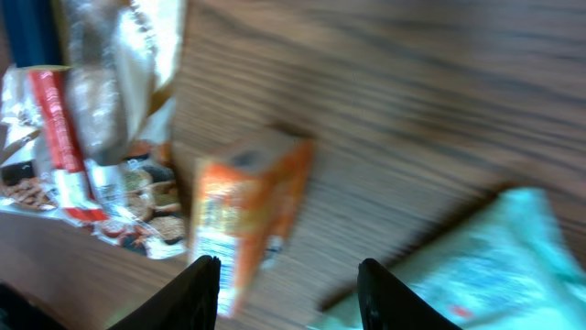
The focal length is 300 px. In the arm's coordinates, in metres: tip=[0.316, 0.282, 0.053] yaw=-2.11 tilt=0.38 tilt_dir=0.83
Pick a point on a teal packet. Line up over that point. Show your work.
Teal packet: at (495, 275)
Spot straight below the gripper: (335, 195)
Gap right in the image ≈ 0.066 m
Gap up in the image ≈ -0.008 m
Image right, in the arm's axes = (cos(yaw), sin(yaw)) = (cos(-2.11), sin(-2.11)) = (-0.513, -0.858)
Image up, in the arm's axes = (-sin(yaw), cos(yaw)) = (0.858, -0.513)
Move = gap right × image right + gap up × image up = 0.066 × (-0.513, -0.858) + (-0.008) × (0.858, -0.513) = (-0.041, -0.053) m
Goal = tip + move = (0.316, 0.282) + (-0.041, -0.053) = (0.275, 0.229) m
Distance to move = √((-0.041)² + (-0.053)²) = 0.067 m
Lined up to begin with (within 0.02 m)? 0.067 ≥ 0.02, so no
